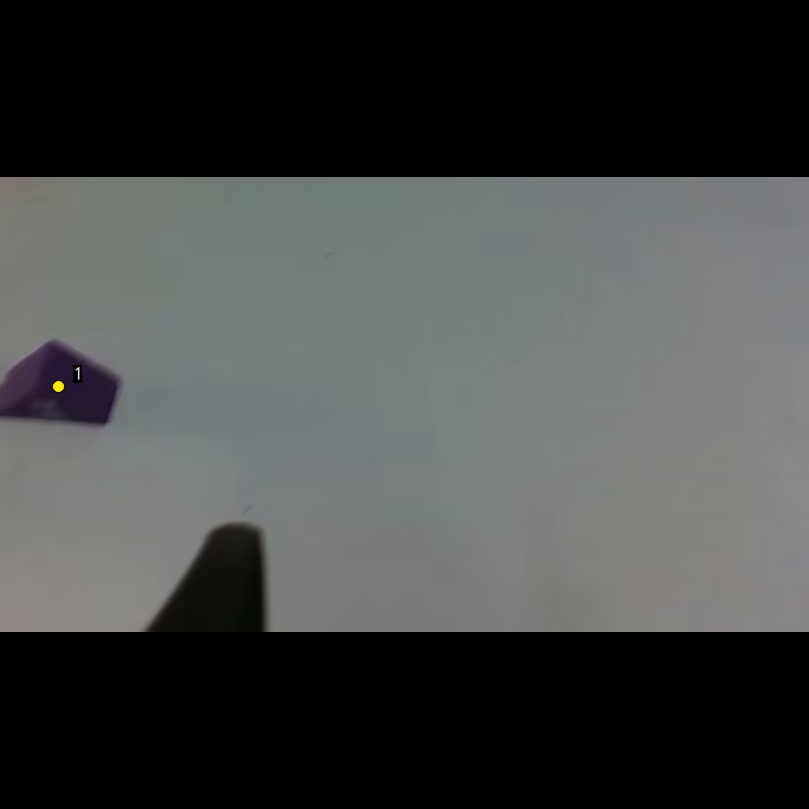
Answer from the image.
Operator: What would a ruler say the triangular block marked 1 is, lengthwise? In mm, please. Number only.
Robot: 58
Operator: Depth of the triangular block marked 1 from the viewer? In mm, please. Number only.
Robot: 458
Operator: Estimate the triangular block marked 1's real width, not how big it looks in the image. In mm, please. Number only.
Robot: 38
